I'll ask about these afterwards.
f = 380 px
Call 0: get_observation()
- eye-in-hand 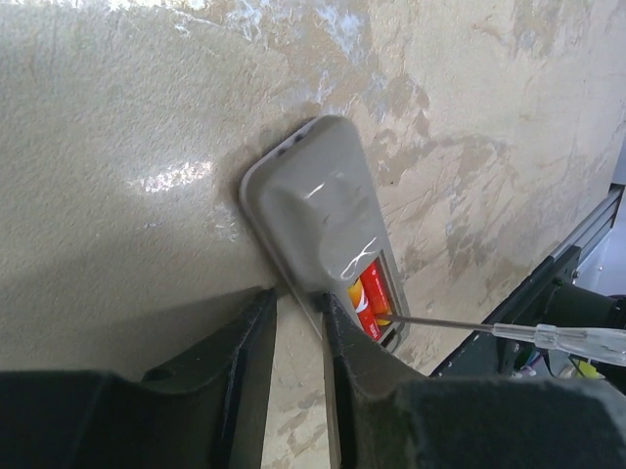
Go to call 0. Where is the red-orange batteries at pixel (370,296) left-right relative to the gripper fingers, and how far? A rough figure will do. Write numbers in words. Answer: right three centimetres
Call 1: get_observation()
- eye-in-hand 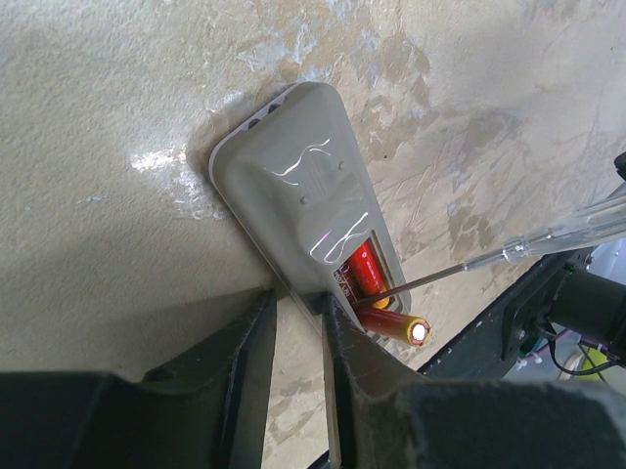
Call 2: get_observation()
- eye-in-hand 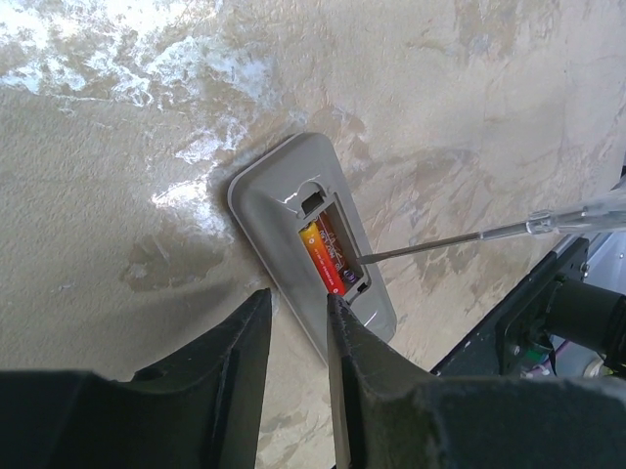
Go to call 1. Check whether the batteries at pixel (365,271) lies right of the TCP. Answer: yes
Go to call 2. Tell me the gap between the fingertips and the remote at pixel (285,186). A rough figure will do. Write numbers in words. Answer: four centimetres
